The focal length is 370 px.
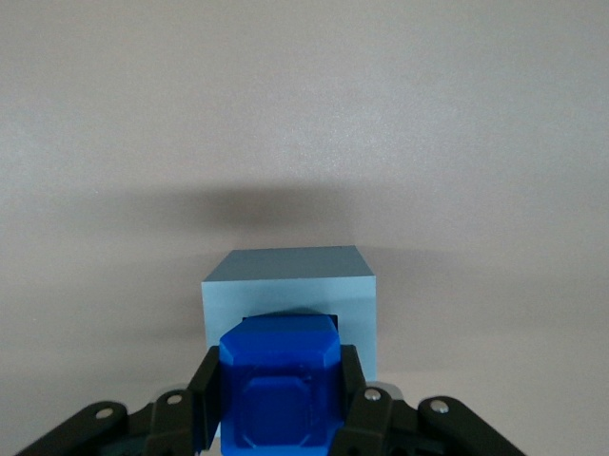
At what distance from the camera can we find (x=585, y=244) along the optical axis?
0.270 metres

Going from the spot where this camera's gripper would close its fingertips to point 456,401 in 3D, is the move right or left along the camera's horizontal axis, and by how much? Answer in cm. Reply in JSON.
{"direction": "right", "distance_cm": 5.0}

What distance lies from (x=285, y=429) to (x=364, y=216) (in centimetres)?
16.6

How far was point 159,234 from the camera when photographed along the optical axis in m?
0.265

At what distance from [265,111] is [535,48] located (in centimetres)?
19.0

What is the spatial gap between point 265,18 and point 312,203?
12.8cm

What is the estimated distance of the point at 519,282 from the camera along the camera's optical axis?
27.4cm

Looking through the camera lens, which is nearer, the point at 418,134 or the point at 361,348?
the point at 361,348

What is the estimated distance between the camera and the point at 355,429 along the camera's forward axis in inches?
3.37

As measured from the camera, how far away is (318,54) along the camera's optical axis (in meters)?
0.247

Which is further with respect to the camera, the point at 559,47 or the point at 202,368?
the point at 559,47

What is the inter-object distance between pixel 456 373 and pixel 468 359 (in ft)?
0.049

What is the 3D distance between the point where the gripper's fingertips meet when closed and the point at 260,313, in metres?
0.043

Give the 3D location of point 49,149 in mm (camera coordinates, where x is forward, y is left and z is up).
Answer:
(255, 182, 56)

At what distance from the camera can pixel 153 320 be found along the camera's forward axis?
0.902 feet

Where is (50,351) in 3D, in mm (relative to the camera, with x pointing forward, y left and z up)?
(278, 197, -94)

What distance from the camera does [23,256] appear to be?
26.6cm

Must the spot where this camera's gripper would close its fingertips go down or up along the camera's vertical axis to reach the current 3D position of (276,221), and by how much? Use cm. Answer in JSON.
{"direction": "up", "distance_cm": 5.8}

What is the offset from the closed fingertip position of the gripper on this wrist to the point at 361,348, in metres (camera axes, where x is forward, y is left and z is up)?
(0.043, -0.038, -0.011)

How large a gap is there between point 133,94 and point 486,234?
0.883 ft

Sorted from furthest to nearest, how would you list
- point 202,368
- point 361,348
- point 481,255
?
point 481,255 > point 361,348 > point 202,368

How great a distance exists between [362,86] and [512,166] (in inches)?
4.79

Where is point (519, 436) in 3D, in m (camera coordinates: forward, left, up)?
(0.293, -0.170, -0.168)

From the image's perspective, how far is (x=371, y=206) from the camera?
0.264m

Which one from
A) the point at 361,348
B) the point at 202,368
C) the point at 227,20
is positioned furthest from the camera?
the point at 227,20

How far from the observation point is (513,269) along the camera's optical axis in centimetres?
27.2
